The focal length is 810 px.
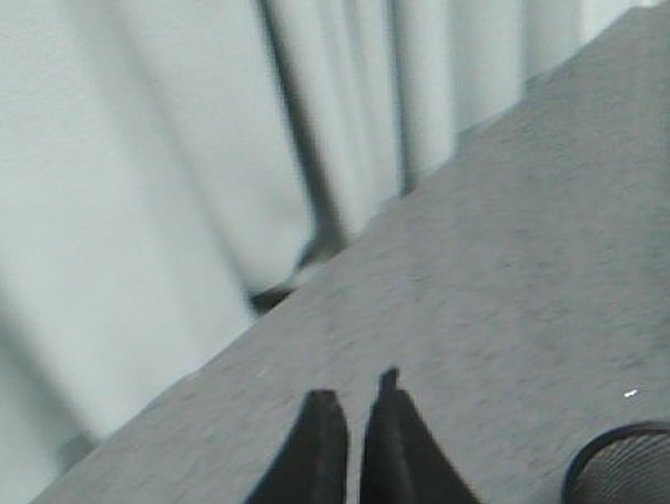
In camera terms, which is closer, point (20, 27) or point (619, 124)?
point (20, 27)

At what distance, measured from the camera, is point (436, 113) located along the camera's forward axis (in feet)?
2.19

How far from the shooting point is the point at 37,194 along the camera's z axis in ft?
1.28

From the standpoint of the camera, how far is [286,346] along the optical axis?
20.58 inches

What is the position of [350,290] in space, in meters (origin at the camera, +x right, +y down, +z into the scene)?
(0.011, 0.026, 0.558)

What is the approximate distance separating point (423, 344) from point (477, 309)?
4.7 cm

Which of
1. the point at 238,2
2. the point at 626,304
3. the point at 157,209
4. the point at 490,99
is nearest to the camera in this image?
the point at 157,209

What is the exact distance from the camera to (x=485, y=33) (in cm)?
71.0

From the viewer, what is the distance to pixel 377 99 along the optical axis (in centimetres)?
61.4

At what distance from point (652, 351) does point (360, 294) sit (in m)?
0.19

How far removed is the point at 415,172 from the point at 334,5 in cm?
19.8

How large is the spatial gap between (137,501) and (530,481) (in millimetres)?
207

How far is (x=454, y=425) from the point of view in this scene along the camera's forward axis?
0.46m

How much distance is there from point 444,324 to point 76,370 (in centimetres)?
22.3

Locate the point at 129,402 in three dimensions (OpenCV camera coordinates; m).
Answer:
(-0.121, 0.088, 0.489)

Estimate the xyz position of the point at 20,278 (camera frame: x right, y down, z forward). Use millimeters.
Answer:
(-155, 13, 411)

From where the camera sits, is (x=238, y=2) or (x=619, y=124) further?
(x=619, y=124)

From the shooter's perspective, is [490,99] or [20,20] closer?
[20,20]

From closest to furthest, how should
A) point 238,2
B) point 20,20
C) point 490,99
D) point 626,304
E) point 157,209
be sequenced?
point 20,20
point 157,209
point 238,2
point 626,304
point 490,99

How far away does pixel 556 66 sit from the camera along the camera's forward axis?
799 mm

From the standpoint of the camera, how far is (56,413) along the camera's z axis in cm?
47.5

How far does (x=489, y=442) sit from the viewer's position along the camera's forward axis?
0.45m
